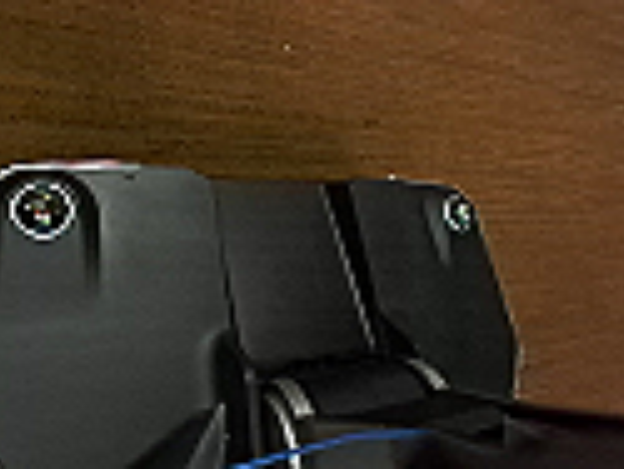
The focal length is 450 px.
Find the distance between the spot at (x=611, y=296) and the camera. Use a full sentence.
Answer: The spot at (x=611, y=296) lies at roughly 1170 millimetres from the camera.
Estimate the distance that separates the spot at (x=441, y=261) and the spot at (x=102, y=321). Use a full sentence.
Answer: The spot at (x=102, y=321) lies at a distance from the spot at (x=441, y=261) of about 441 millimetres.
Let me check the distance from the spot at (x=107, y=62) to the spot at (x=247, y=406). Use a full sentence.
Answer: In the real scene, the spot at (x=107, y=62) and the spot at (x=247, y=406) are separated by 685 millimetres, point to point.
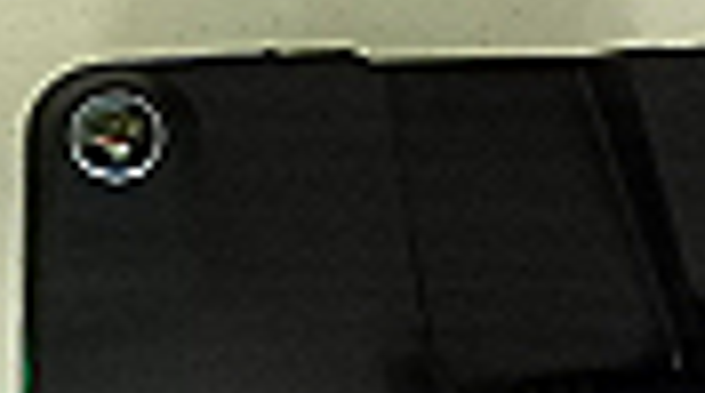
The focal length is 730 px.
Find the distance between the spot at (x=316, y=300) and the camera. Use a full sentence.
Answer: The spot at (x=316, y=300) lies at roughly 435 millimetres from the camera.
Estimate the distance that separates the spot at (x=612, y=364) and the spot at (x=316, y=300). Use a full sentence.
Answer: The spot at (x=316, y=300) lies at a distance from the spot at (x=612, y=364) of about 202 millimetres.
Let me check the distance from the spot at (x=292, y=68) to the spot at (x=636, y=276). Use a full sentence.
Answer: In the real scene, the spot at (x=292, y=68) and the spot at (x=636, y=276) are separated by 278 millimetres, point to point.
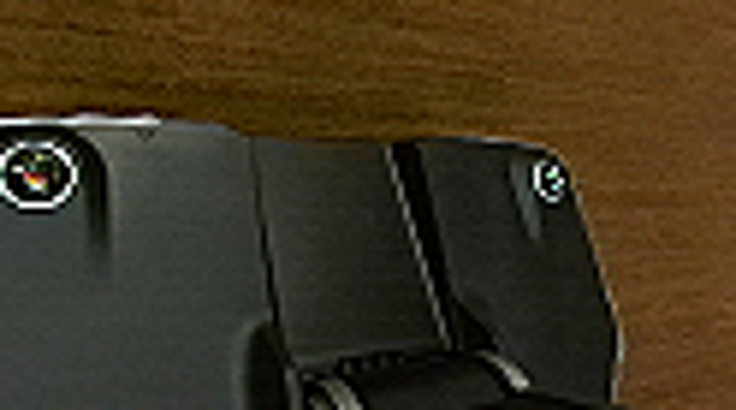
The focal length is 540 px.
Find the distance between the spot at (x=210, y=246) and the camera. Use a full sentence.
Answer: The spot at (x=210, y=246) lies at roughly 465 millimetres from the camera.
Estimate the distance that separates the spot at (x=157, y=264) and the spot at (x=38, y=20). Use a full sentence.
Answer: The spot at (x=38, y=20) lies at a distance from the spot at (x=157, y=264) of about 508 millimetres.
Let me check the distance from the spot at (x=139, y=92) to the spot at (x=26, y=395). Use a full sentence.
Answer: In the real scene, the spot at (x=139, y=92) and the spot at (x=26, y=395) are separated by 472 millimetres, point to point.
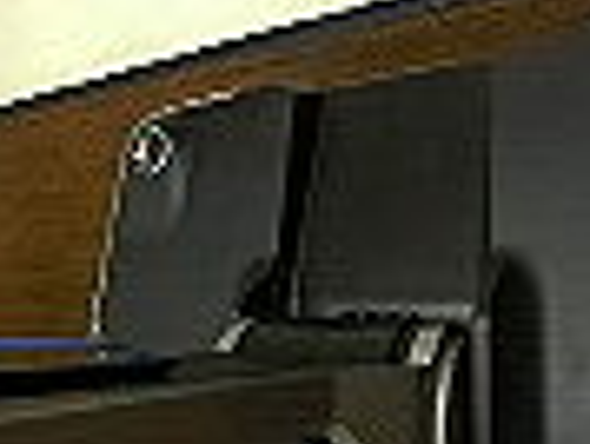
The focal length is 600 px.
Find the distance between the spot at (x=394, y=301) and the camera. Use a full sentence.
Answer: The spot at (x=394, y=301) lies at roughly 494 millimetres from the camera.
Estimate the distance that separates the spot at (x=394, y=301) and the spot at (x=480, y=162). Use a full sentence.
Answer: The spot at (x=480, y=162) lies at a distance from the spot at (x=394, y=301) of about 137 millimetres.
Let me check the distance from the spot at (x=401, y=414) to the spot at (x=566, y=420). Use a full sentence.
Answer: In the real scene, the spot at (x=401, y=414) and the spot at (x=566, y=420) are separated by 137 millimetres, point to point.
